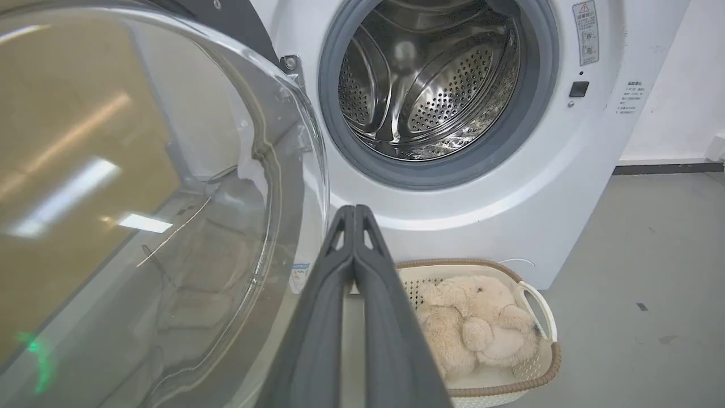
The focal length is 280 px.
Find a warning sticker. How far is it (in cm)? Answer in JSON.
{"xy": [632, 95], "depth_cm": 37.2}
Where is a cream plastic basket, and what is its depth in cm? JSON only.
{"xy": [507, 386], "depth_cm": 37.7}
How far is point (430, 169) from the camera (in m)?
0.501
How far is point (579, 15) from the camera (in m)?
0.335
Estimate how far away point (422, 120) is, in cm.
80.0
